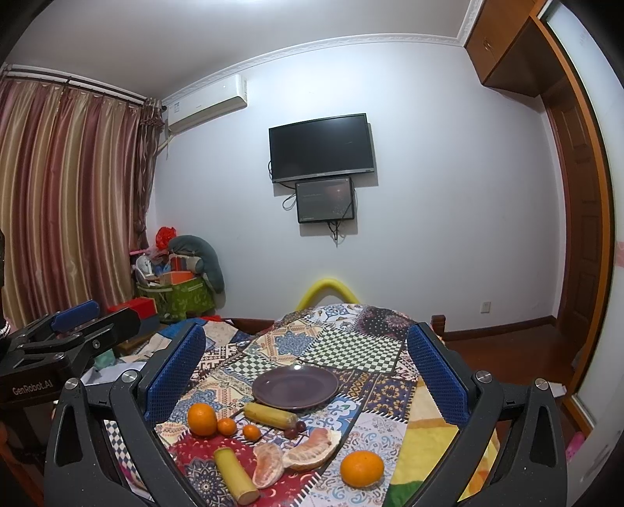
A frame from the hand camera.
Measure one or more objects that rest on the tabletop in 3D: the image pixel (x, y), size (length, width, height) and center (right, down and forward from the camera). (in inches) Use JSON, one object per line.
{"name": "orange fruit", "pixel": [201, 417], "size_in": [1.9, 1.6, 2.1], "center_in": [-7.5, 11.8, 12.5]}
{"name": "orange fruit", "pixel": [251, 432], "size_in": [1.0, 0.6, 0.9], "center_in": [-3.9, 12.2, 12.6]}
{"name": "orange fruit", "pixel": [226, 426], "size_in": [1.4, 0.6, 0.8], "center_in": [-5.9, 12.3, 12.9]}

